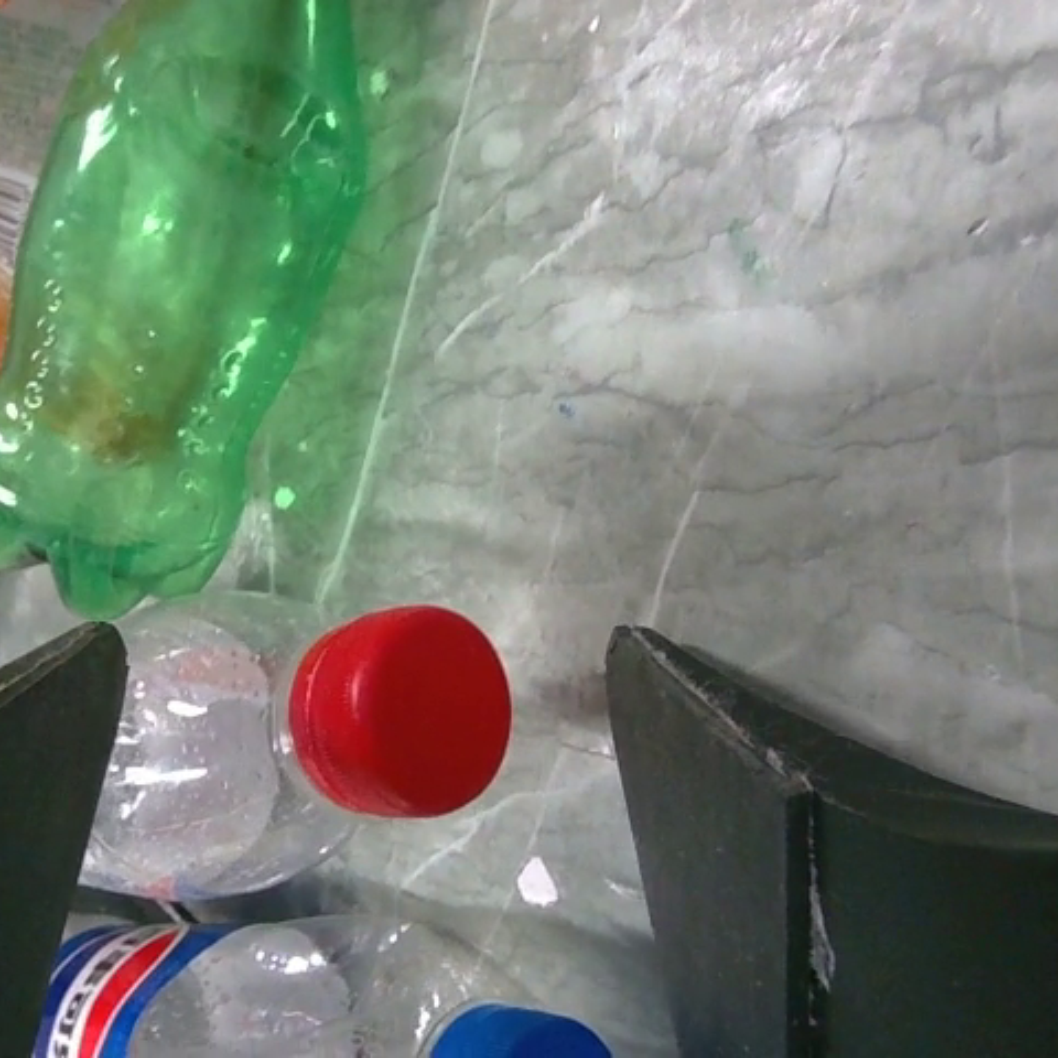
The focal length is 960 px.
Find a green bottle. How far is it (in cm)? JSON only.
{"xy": [201, 192], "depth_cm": 17.3}
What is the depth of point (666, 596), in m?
0.15
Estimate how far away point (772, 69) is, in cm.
13.1
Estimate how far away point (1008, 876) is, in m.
0.05
